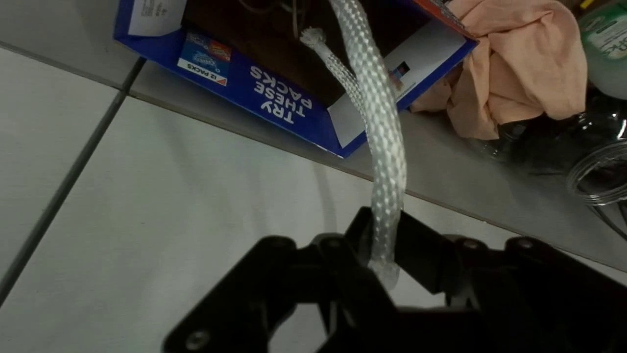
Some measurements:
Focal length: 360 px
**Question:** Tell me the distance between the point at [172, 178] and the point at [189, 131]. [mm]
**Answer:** 62 mm

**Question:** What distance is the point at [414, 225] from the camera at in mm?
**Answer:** 152 mm

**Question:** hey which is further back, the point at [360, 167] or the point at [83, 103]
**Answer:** the point at [360, 167]

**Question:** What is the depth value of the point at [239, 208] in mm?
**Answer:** 303 mm

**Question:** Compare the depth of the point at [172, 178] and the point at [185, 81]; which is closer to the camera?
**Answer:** the point at [172, 178]

